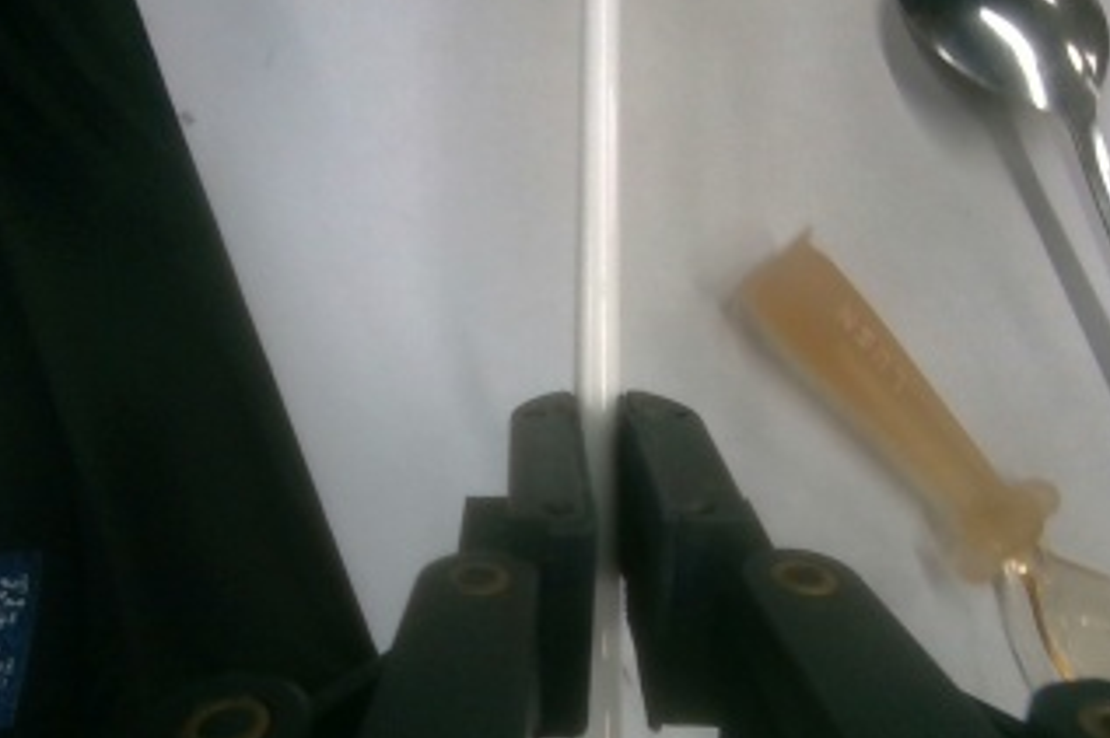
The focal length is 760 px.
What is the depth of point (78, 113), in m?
0.219
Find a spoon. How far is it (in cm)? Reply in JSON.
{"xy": [1090, 627], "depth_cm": 16.2}
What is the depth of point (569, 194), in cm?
16.6
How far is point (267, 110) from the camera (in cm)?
16.7
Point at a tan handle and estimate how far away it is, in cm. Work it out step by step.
Location: (817, 323)
Edges: (755, 273), (1030, 552)
Size in the image = sqrt((1030 - 755)^2 + (552 - 273)^2) = 392 px
Real size ≈ 7.9 cm
Depth = focal length * real size / size in the image = 760 * 7.9 / 392 = 15.3 cm
